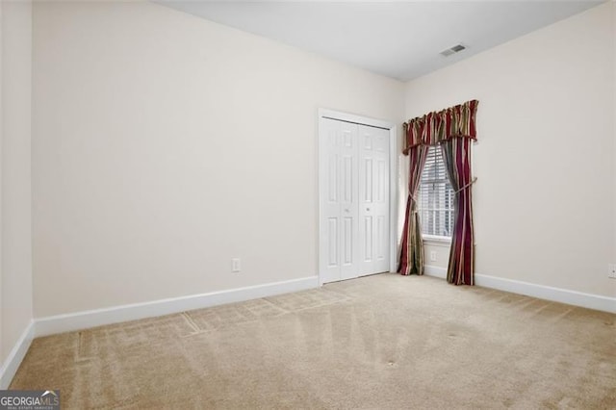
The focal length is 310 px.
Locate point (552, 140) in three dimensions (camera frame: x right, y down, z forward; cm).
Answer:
(254, -66, 318)

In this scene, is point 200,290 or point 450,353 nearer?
point 450,353

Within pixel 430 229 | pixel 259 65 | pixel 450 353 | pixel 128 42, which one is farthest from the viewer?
pixel 430 229

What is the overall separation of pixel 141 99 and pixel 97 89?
33 cm

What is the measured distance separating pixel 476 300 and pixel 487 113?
2.22m

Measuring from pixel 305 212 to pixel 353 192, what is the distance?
84 cm

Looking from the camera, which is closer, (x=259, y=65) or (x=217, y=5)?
(x=217, y=5)

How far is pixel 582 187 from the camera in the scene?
2.97 meters

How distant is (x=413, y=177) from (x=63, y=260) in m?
4.12

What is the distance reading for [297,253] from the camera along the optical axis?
3637mm

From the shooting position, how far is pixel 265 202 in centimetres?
341

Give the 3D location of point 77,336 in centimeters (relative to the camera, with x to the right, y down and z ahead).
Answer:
(-175, 100, 233)

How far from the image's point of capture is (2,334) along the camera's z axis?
5.37 feet

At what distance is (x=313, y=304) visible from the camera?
3.09 meters

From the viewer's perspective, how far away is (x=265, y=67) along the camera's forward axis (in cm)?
342

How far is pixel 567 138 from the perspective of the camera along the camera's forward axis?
10.1 feet

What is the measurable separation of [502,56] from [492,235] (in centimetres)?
210

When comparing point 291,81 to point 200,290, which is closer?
point 200,290

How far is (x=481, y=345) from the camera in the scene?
2145 mm

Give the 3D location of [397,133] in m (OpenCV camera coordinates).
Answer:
(1.35, -1.08, 4.64)

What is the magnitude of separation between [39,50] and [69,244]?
1.52 metres

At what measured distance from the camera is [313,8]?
290 centimetres

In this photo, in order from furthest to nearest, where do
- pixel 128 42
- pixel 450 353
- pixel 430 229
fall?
pixel 430 229 → pixel 128 42 → pixel 450 353
